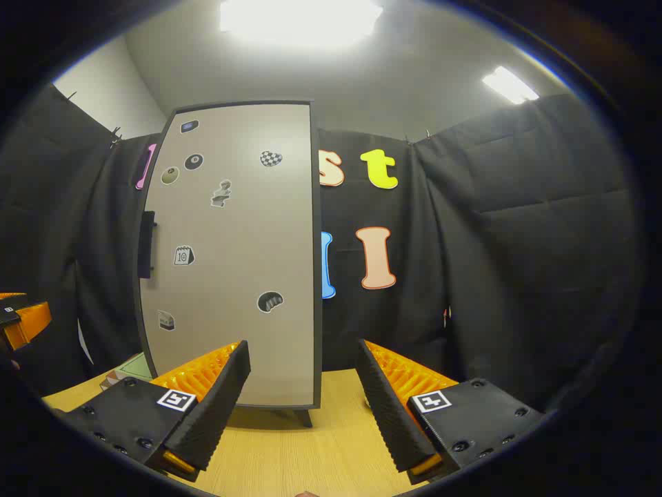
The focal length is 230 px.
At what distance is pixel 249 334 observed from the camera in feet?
1.160

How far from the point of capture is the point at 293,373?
36.3cm

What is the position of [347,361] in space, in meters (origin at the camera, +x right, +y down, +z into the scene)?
(0.097, 0.612, 0.932)

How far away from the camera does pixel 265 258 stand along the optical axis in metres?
0.371

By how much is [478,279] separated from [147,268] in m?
0.995

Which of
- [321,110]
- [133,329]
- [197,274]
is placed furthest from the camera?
[321,110]

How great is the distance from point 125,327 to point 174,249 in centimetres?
76.9

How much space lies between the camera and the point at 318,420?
0.451 metres

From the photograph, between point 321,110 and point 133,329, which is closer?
point 133,329

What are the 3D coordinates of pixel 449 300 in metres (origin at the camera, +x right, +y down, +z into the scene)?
(0.498, 0.236, 0.793)

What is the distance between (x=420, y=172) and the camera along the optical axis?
3.270ft

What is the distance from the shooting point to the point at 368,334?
946mm

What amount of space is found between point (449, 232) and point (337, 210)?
1.634 feet

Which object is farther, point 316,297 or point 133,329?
point 133,329

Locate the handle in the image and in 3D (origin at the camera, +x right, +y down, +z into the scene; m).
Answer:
(146, 245), at (-0.330, -0.009, 0.295)

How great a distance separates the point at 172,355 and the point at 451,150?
1.303 metres

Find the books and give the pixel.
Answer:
(127, 372)

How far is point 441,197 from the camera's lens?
0.883m

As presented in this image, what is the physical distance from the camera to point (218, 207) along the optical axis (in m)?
0.364
